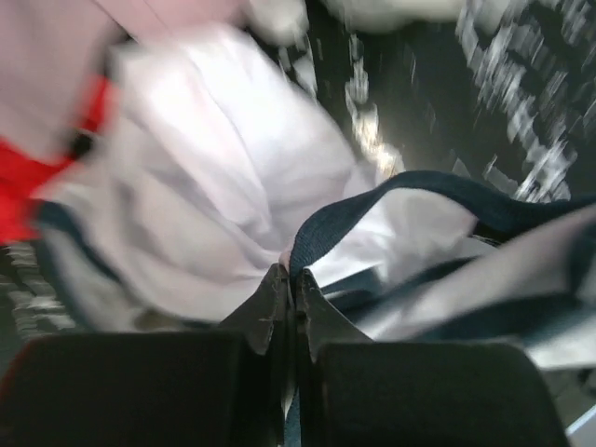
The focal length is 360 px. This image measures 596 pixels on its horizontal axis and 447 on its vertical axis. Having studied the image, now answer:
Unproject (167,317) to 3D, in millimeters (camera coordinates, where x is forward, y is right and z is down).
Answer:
(198, -72, 49)

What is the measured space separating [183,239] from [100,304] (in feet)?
0.25

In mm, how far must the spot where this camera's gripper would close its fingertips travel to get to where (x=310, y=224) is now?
21

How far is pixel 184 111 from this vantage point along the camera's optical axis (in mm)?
200

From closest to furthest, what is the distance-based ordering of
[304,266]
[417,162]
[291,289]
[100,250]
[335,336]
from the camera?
[335,336]
[291,289]
[304,266]
[100,250]
[417,162]

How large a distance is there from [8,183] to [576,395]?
1.653ft

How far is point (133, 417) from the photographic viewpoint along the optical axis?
2.9 cm

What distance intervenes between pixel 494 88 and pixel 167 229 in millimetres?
287

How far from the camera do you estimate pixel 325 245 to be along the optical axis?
0.15 metres

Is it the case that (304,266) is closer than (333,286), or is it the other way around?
(304,266)

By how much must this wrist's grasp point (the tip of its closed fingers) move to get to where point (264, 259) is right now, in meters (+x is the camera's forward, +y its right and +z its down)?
(0.042, -0.016, -0.002)

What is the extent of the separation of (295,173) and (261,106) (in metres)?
0.05

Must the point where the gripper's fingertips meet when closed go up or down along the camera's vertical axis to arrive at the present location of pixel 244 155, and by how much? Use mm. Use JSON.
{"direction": "up", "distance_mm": 60}

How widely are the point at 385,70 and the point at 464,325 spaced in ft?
0.65

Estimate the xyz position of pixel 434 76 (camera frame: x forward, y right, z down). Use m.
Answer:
(0.290, 0.109, -0.121)

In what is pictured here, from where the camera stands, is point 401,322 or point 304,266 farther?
point 401,322

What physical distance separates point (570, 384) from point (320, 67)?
376mm

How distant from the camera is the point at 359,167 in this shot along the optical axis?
274mm

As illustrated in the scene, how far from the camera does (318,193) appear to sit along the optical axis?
24.9cm

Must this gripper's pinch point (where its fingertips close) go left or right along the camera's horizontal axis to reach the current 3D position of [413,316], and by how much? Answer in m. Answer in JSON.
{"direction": "right", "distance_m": 0.059}

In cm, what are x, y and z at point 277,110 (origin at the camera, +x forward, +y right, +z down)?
(24.1, -1.4, -7.8)

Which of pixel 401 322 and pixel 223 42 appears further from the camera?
pixel 223 42

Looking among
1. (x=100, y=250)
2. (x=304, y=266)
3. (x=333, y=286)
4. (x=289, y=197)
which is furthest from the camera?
(x=289, y=197)

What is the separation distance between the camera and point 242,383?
0.118 feet

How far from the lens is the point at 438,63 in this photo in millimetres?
290

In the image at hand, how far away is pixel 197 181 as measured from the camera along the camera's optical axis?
0.649ft

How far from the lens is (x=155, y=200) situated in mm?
197
